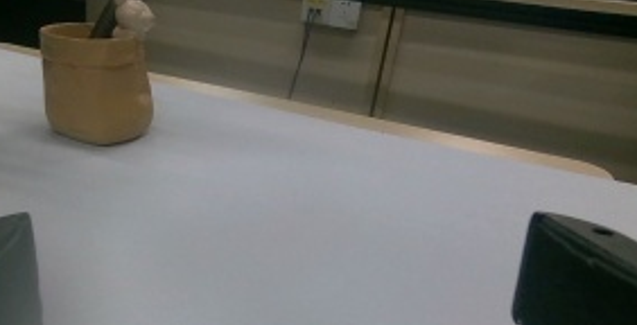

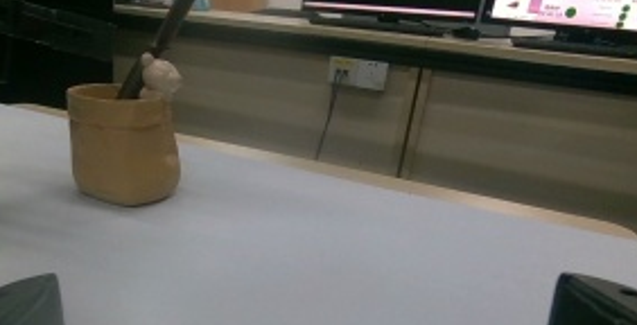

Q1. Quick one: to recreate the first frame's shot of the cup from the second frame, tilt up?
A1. No.

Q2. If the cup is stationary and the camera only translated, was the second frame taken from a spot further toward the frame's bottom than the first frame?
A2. No.

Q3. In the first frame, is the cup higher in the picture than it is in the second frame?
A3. Yes.

